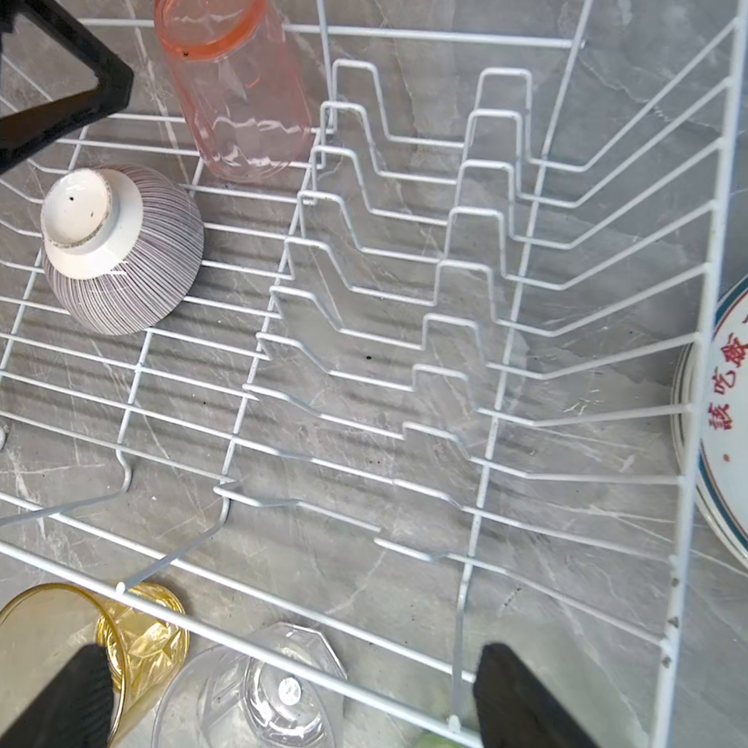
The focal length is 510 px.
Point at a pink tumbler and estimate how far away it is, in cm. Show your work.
Pixel: (215, 19)
Edge pixels: (176, 86), (291, 47)
Span in the image = √((291 - 176)² + (86 - 47)²) = 121 px
True span ≈ 7.0 cm
Depth = focal length · true span / span in the image = 510 · 7.0 / 121 = 29.5 cm
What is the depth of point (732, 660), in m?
0.254
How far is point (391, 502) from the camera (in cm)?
30.8
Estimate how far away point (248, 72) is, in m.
0.282
